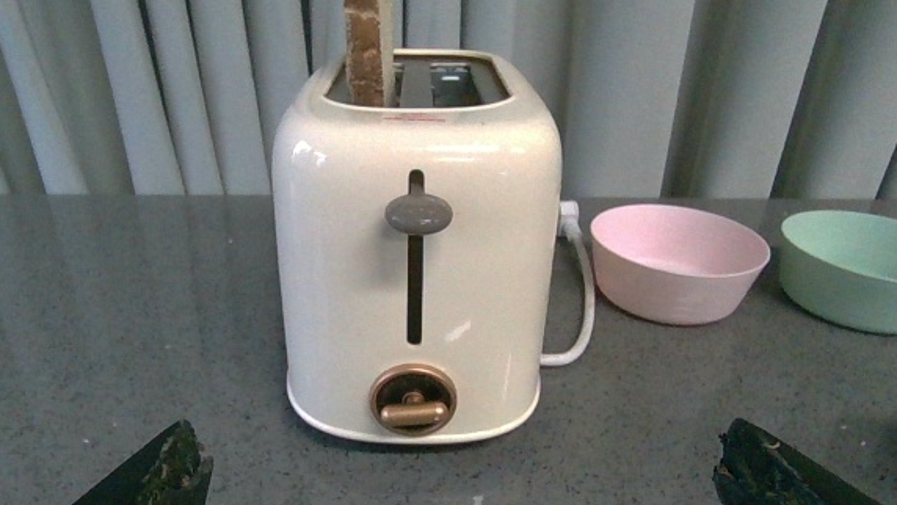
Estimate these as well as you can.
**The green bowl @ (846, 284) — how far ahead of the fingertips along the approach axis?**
270 millimeters.

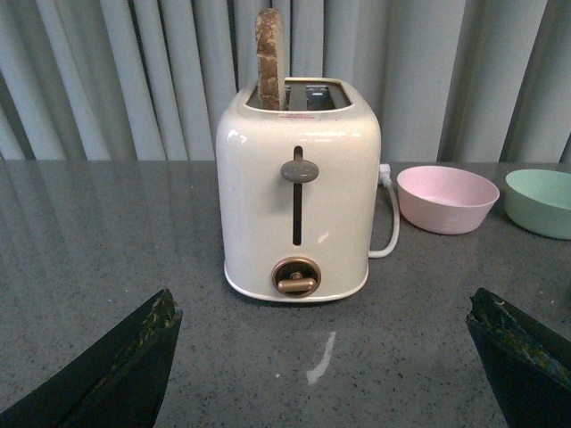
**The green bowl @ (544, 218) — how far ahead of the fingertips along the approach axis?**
269 millimeters.

